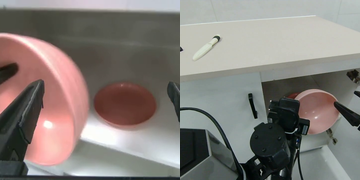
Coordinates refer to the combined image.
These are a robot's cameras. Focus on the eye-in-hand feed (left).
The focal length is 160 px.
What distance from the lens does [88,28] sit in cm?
75.4

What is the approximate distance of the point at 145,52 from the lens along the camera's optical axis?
69.8cm

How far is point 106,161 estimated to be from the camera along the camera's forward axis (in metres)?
0.628

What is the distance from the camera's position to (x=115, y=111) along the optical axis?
1.470 feet

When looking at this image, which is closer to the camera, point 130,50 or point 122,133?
point 122,133

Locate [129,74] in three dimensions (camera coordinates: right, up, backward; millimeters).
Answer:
(148, 59, -608)

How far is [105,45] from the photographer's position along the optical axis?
0.761m

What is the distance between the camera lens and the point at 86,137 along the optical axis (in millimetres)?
404

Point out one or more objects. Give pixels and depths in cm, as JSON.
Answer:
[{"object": "shelf", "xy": [136, 135], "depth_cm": 39.6}]

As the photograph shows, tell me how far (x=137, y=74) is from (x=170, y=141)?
0.287 meters

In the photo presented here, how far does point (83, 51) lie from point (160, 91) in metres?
0.389

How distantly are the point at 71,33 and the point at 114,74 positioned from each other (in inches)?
13.75

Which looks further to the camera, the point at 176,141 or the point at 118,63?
the point at 118,63

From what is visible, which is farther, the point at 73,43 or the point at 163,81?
the point at 73,43

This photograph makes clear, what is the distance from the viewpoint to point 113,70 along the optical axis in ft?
2.081

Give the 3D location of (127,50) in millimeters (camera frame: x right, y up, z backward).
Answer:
(164, 172, -710)

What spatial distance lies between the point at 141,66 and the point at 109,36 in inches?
8.33

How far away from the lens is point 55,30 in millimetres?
828
